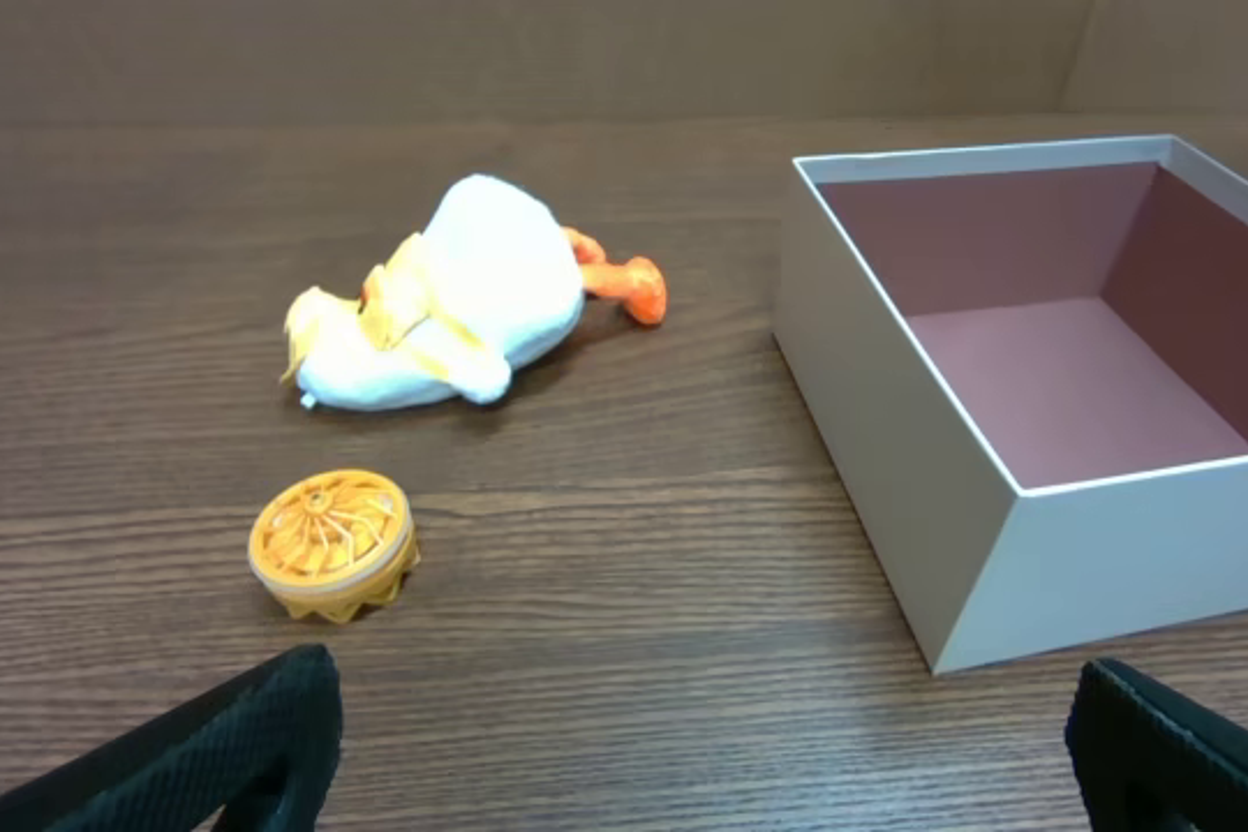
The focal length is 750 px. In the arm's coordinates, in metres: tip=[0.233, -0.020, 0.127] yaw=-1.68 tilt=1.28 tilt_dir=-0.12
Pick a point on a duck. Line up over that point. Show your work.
Duck: pixel (463, 310)
Going straight down, the gripper lands: below the picture
Offset right in the picture ≈ -0.097 m
Offset up in the picture ≈ 0.204 m
Picture right, in the arm's axes = (cos(yaw), sin(yaw)) = (cos(-1.68), sin(-1.68)) = (-0.109, -0.994)
Picture up, in the arm's axes = (-sin(yaw), cos(yaw)) = (0.994, -0.109)
Move = offset right × picture right + offset up × picture up = -0.097 × (-0.109, -0.994) + 0.204 × (0.994, -0.109) = (0.213, 0.074) m
New position = tip + move = (0.233, -0.020) + (0.213, 0.074) = (0.446, 0.054) m
Distance to move = √(0.213² + 0.074²) = 0.225 m
Lined up already (within 0.02 m)? 0.225 ≥ 0.02, so no
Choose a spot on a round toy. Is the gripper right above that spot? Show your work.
Round toy: pixel (333, 553)
Going straight down, the gripper lands: below the picture
Offset right in the picture ≈ -0.118 m
Offset up in the picture ≈ 0.101 m
Picture right, in the arm's axes = (cos(yaw), sin(yaw)) = (cos(-1.68), sin(-1.68)) = (-0.109, -0.994)
Picture up, in the arm's axes = (-sin(yaw), cos(yaw)) = (0.994, -0.109)
Move = offset right × picture right + offset up × picture up = -0.118 × (-0.109, -0.994) + 0.101 × (0.994, -0.109) = (0.113, 0.106) m
New position = tip + move = (0.233, -0.020) + (0.113, 0.106) = (0.346, 0.086) m
Distance to move = √(0.113² + 0.106²) = 0.155 m
Lined up (within 0.02 m)? 0.155 ≥ 0.02, so no
